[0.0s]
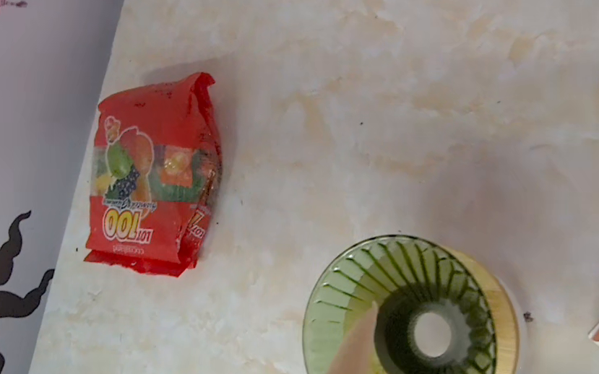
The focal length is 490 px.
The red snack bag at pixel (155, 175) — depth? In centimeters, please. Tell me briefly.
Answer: About 47.5 cm.
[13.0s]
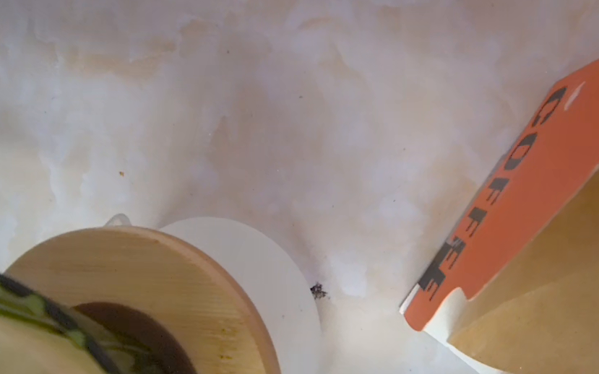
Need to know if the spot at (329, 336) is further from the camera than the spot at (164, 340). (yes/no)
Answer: Yes.
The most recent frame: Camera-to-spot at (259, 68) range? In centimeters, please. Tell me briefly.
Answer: 23.2 cm or so.
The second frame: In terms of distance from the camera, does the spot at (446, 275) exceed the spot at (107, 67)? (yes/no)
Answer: No.
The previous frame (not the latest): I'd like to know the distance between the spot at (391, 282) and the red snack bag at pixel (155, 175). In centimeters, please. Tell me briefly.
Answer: Around 29.4 cm.
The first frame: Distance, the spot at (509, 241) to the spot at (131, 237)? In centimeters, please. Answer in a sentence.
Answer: I get 34.8 cm.
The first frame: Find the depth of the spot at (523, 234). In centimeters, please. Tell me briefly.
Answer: Estimated at 33.8 cm.
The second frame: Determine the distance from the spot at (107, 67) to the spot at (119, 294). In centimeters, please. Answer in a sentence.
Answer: The distance is about 14.5 cm.
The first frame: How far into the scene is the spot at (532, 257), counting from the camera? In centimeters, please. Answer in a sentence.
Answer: It's about 33.1 cm away.
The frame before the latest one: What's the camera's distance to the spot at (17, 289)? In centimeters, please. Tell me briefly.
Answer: Roughly 65.6 cm from the viewpoint.
